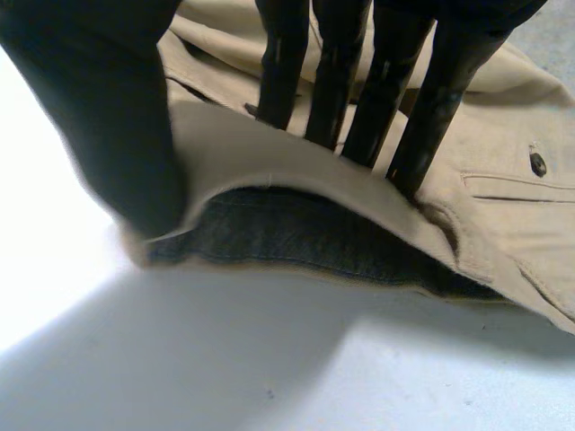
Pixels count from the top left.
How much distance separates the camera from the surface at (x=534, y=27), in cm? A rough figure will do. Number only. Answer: 53
